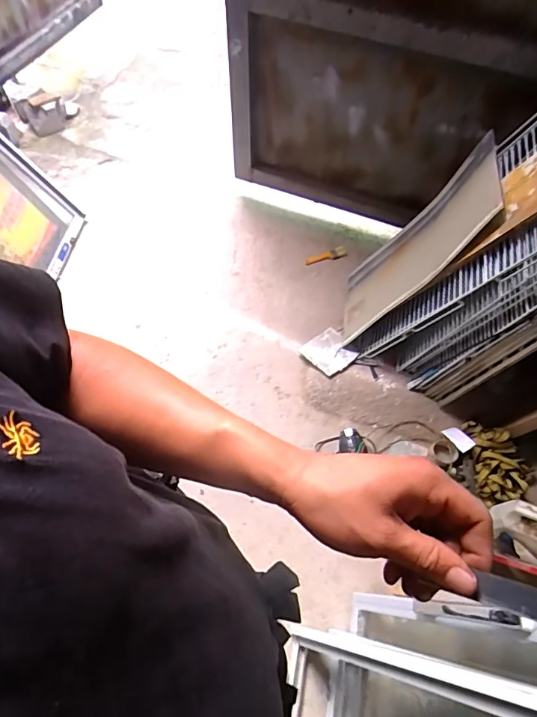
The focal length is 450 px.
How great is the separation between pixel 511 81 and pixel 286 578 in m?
1.397

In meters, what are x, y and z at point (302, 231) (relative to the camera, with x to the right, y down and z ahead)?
(0.136, -0.505, 1.807)

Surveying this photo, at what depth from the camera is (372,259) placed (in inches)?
62.67

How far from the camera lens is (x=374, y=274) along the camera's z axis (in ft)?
5.172

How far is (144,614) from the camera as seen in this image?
8.20 inches

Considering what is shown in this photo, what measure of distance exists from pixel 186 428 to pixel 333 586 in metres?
1.118

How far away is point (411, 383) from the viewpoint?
57.54 inches

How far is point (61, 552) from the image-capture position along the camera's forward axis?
0.180m

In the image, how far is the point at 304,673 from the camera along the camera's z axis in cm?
117.0

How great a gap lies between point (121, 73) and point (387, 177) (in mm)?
1512

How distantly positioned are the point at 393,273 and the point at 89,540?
1424mm

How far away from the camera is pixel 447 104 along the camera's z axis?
135.2 cm

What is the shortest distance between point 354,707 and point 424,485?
3.666 ft

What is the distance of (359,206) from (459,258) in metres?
0.645

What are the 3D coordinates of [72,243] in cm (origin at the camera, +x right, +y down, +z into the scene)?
(-75.8, -44.3, 175.3)

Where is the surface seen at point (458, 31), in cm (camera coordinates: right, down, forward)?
(49.0, -84.5, 117.2)

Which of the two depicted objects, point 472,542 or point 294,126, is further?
point 294,126

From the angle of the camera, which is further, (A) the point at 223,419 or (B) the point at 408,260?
(B) the point at 408,260

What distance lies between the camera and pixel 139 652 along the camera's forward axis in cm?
19.9

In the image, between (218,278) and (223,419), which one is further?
(218,278)

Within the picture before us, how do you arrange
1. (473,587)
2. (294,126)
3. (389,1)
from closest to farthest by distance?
(473,587), (389,1), (294,126)

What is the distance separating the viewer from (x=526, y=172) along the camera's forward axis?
105.1 centimetres

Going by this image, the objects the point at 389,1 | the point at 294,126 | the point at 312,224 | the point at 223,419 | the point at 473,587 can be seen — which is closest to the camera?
the point at 473,587
